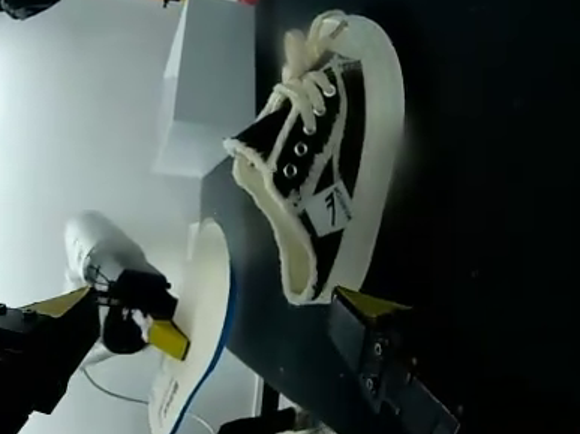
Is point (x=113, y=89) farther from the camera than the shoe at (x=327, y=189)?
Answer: Yep
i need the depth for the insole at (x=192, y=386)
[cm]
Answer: 21.4 cm, roughly.
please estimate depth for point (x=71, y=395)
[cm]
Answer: 119.6 cm from the camera.
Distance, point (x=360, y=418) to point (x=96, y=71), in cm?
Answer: Straight line: 195.5 cm.
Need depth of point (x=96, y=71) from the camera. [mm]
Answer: 1434 mm, roughly.
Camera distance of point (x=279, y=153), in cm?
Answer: I'd say 22.0 cm.
